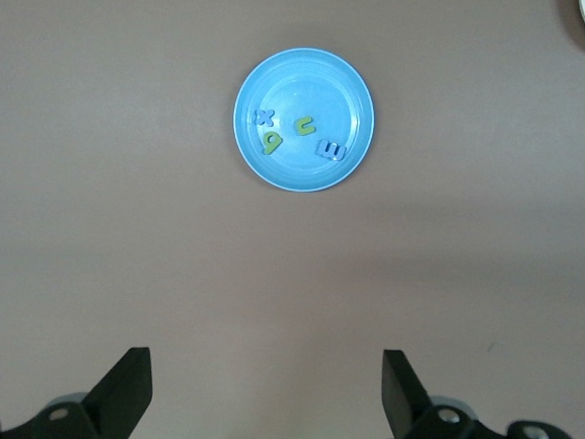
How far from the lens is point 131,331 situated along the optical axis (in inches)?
25.28

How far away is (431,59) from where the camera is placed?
566 millimetres

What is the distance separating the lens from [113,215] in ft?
2.008

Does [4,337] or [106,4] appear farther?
[4,337]

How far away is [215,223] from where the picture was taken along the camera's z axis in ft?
2.005

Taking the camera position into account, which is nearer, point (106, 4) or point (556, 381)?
point (106, 4)

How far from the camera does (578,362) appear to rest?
637mm

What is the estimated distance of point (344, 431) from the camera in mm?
663

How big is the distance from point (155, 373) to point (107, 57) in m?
0.505

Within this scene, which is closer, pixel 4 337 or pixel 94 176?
pixel 94 176

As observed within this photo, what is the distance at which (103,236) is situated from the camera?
61.8 cm

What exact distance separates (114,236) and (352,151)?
1.288ft

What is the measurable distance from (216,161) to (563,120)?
518 millimetres

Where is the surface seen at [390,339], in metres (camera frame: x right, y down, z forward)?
(0.160, 0.194, 0.635)

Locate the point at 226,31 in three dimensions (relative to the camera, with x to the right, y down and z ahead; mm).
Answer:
(-95, -270, 566)

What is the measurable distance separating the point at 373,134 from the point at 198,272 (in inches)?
13.57

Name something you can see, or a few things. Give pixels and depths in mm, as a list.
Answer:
- blue plate (304, 76): 568 mm

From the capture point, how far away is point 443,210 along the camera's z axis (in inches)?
23.66
